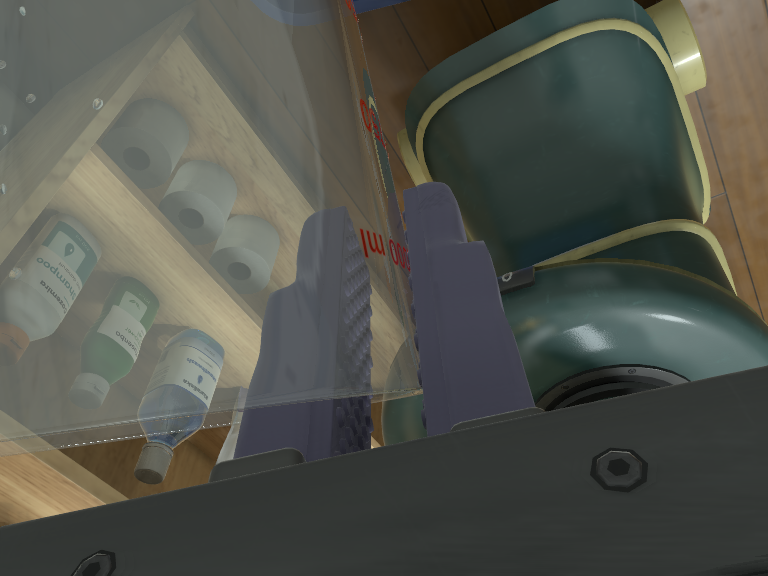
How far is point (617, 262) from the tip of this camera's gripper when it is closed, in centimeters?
38.3

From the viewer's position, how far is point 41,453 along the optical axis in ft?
1.891

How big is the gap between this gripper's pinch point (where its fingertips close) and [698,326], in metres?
0.391

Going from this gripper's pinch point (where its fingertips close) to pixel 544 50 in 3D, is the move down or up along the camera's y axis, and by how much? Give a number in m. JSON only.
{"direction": "up", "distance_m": 0.281}

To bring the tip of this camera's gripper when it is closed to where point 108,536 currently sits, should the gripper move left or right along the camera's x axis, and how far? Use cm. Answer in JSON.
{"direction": "left", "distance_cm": 2.8}

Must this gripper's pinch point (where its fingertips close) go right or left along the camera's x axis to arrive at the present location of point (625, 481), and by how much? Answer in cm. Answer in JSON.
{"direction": "right", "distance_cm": 2.0}

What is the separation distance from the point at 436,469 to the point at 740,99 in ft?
4.118

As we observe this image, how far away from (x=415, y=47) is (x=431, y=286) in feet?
3.476

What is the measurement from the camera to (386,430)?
1.905 ft

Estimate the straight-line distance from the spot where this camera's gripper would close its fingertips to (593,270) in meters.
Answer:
0.362

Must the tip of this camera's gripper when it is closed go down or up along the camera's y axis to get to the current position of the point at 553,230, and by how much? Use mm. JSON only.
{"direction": "up", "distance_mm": 59}

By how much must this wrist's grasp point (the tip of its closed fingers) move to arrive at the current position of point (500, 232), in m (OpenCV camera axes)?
(0.152, -0.060, 0.722)

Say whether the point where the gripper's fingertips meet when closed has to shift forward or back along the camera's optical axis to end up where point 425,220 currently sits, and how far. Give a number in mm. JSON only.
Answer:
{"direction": "back", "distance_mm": 22}

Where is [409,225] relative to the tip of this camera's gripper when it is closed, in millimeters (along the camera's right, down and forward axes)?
(5, 0, -21)

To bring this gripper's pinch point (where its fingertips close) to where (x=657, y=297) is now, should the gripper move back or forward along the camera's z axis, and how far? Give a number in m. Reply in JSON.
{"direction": "forward", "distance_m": 0.313}

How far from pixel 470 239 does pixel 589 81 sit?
0.282 meters

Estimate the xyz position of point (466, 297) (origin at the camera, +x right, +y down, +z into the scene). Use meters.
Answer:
(0.013, 0.002, 0.106)

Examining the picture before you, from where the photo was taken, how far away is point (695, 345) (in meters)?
0.480

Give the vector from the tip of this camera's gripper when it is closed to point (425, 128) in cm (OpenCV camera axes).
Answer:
(5.5, -20.2, 74.5)

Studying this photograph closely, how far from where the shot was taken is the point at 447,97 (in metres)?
0.867
